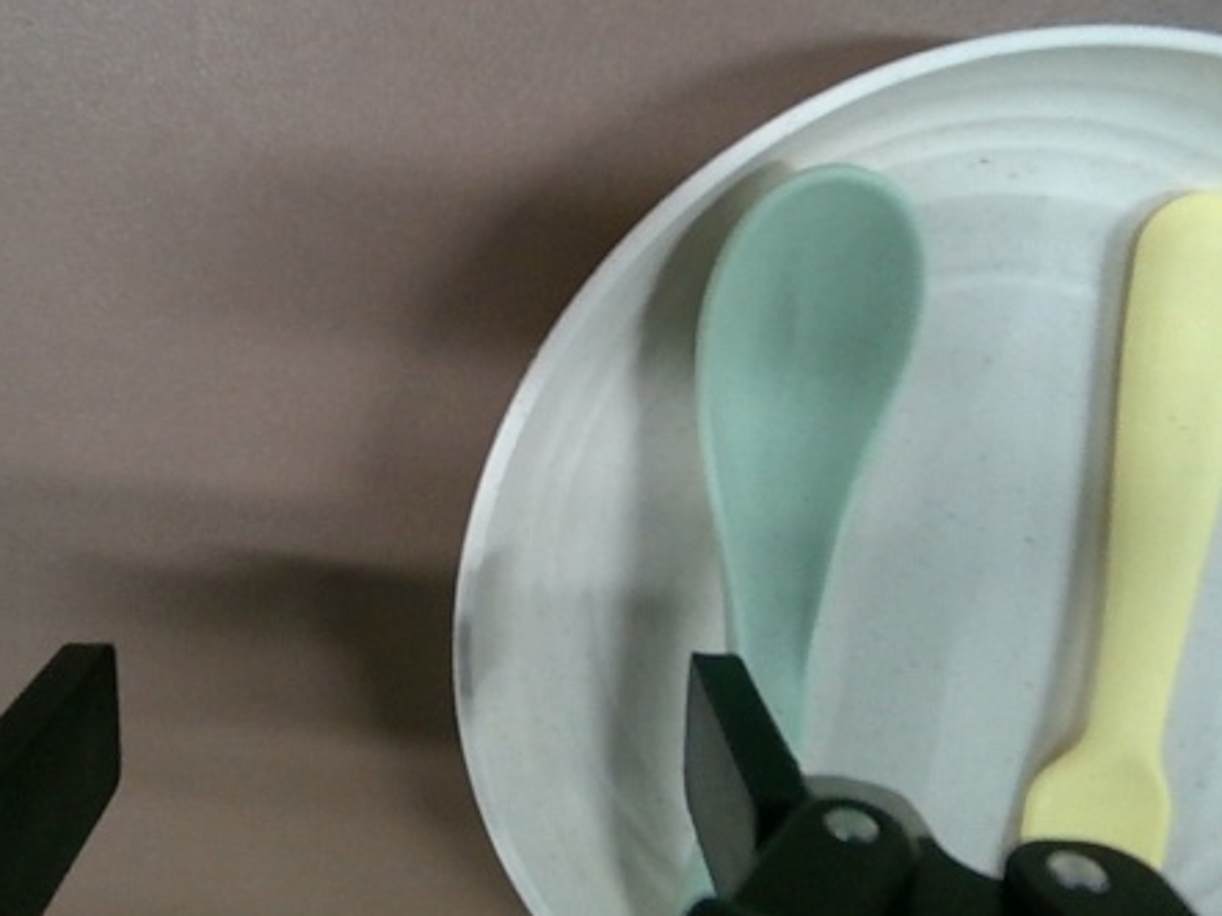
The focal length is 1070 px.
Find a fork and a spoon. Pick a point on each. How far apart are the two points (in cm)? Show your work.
Fork: pixel (1173, 473), depth ≈ 19.2 cm
Spoon: pixel (806, 365), depth ≈ 18.1 cm
Offset across the image ≈ 7.3 cm
Depth offset = 19.2 - 18.1 = 1.1 cm
Total distance = sqrt(offset across the image^2 + depth offset^2) = sqrt(7.3^2 + 1.1^2) = 7.4 cm
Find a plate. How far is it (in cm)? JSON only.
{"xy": [958, 142], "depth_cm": 18.5}
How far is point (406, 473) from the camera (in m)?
0.197
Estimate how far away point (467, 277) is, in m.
0.192
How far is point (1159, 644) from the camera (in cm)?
19.7
